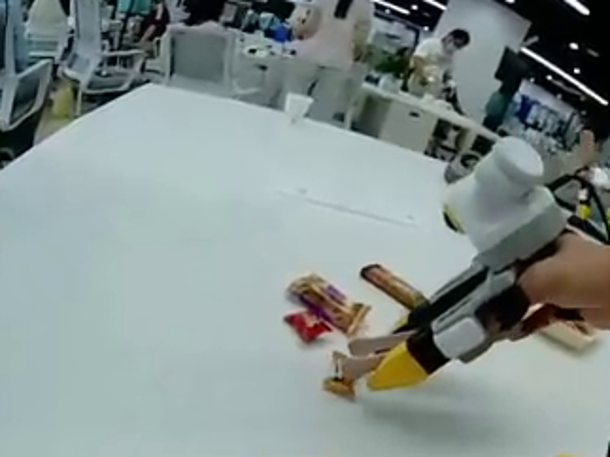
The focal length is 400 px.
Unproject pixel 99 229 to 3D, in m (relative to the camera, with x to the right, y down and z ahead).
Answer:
(-0.242, -0.007, 0.421)

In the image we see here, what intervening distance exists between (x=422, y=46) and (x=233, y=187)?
4027mm

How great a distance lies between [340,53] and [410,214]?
1.937 m

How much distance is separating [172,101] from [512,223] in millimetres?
940

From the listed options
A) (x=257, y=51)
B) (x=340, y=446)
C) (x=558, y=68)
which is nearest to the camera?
(x=340, y=446)

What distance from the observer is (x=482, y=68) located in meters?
5.060

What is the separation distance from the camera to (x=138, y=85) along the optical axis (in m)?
2.198

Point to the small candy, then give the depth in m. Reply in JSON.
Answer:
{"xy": [335, 384], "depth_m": 0.305}

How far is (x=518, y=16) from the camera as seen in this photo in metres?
4.703

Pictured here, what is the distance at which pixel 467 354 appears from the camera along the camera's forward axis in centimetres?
24.9

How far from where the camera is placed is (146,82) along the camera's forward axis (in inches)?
86.12

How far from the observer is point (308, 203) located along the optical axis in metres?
0.630

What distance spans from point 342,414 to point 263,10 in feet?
22.348

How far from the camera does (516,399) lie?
1.103ft

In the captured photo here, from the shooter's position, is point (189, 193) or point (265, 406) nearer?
point (265, 406)

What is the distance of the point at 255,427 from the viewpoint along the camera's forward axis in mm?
260

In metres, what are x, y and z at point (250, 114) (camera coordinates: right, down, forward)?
(-0.158, -0.300, 1.039)

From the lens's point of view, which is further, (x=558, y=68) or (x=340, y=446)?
(x=558, y=68)
